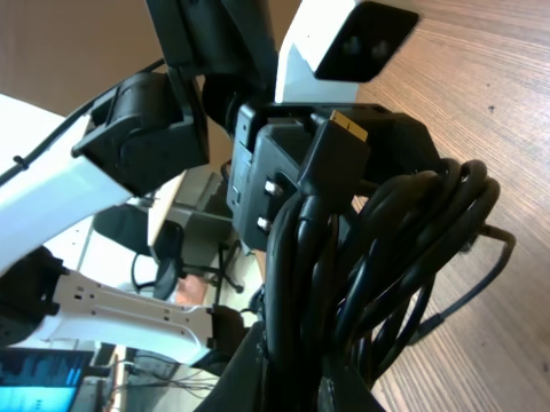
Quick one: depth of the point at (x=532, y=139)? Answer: about 13.4 inches
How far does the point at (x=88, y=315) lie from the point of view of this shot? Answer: about 15.9 inches
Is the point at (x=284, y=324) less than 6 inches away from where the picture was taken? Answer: yes
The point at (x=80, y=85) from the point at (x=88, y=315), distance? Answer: about 23.2 inches
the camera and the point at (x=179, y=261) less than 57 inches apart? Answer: no
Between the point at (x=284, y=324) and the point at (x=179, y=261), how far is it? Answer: about 117.5 inches
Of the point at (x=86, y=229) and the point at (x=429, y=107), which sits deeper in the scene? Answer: the point at (x=86, y=229)
